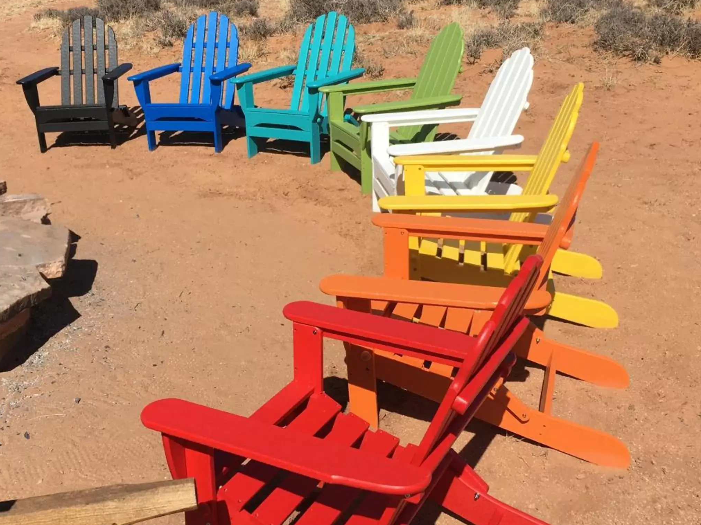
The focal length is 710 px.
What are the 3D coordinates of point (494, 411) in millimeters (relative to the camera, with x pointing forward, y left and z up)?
(2580, -505, -527)

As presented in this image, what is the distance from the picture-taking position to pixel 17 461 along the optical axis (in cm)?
251

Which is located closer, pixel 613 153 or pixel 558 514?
pixel 558 514

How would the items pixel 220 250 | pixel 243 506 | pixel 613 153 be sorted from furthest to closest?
pixel 613 153 → pixel 220 250 → pixel 243 506

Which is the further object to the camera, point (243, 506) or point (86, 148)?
point (86, 148)

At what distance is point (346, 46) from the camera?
5791 mm

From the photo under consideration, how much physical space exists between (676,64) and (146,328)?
252 inches

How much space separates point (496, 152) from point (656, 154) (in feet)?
4.98

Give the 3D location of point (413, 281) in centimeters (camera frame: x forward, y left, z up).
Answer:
(241, -21, -6)

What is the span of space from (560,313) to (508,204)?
57cm

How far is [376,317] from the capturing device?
83.6 inches

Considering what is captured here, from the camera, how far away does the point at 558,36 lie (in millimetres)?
8578

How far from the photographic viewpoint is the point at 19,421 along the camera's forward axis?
2.71 metres

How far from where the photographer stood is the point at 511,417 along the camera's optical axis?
2.59 meters

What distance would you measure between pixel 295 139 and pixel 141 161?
1292 mm

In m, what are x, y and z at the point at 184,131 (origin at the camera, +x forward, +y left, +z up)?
(6.33, 1.52, 1.20)

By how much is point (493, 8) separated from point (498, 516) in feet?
30.9

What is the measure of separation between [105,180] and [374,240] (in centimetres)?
228

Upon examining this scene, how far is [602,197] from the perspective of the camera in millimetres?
4871

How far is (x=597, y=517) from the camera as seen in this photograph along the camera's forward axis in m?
2.37

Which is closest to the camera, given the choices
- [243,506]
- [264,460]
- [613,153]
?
[264,460]

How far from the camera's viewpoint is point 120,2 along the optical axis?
469 inches

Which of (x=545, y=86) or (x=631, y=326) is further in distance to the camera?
(x=545, y=86)
